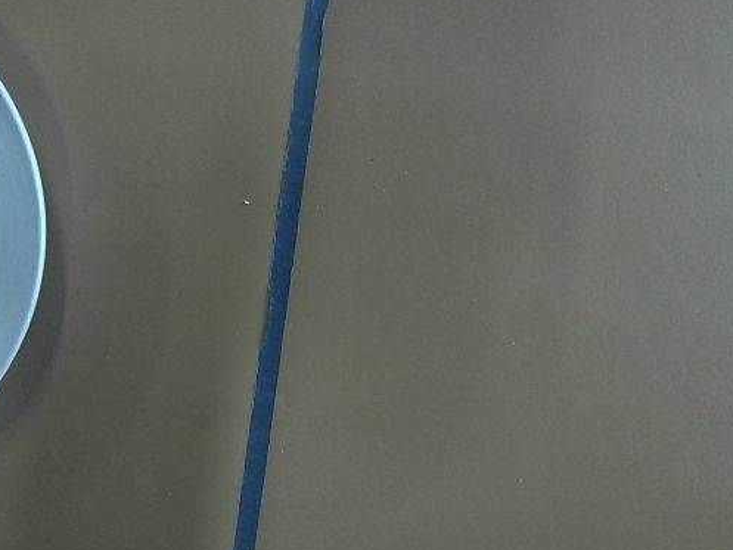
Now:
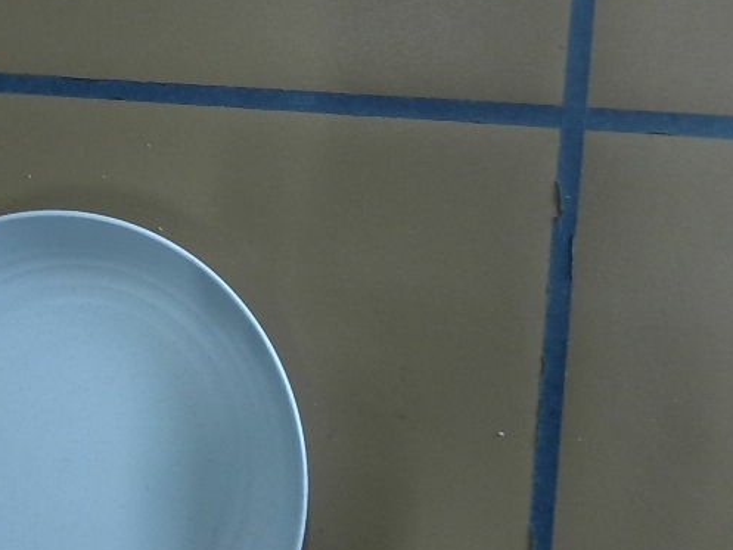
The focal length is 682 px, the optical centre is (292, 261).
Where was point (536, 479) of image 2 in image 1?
[277, 245]
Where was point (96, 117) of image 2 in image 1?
out of view
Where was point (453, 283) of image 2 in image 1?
[208, 57]
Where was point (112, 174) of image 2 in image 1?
out of view
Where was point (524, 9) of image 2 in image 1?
out of view
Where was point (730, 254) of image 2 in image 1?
[467, 35]
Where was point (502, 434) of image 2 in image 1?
[247, 202]
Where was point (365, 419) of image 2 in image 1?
[121, 188]
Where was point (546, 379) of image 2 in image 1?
[291, 152]
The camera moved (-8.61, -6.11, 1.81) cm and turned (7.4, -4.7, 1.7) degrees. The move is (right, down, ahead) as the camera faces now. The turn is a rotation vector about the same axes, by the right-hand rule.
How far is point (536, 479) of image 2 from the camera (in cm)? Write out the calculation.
Match in image 1: (277, 245)
Lens distortion: small
Without the rotation = (277, 245) rotated by (-7.4, 4.7, -1.7) degrees = (334, 333)
Shift in x = 334 - 536 = -202 px
Pixels from centre = 334 - 292 = 42 px
Depth = (focal length · move right - pixels from centre · move ahead) / shift = (682 · (-8.61) - 42 · 1.81) / (-202) = (-5872.02 - 76.02) / (-202) = -5948.04 / (-202) = 29.4 cm
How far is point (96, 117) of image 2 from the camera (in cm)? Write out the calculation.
Match in image 1: out of view, so can't triangulate
Depth by eye ≈ 33.1 cm
